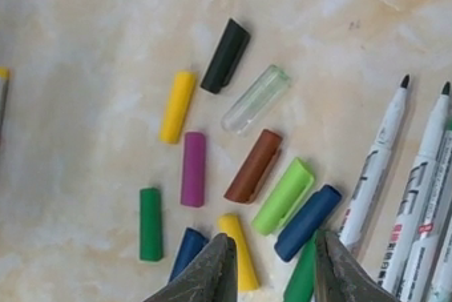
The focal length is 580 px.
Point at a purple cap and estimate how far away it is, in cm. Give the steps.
Pixel: (194, 139)
Opposite edges: (192, 207), (195, 132)
Apparent span = sqrt((195 - 192)^2 + (207 - 132)^2) = 75 px
Physical span: about 4.1 cm
Distance from the camera = focal length * physical span / apparent span = 580 * 4.1 / 75 = 31.7 cm
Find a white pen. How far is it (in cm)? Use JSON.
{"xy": [375, 165], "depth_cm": 26.4}
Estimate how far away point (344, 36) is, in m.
0.290
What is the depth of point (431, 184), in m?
0.254
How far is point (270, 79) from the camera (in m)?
0.297
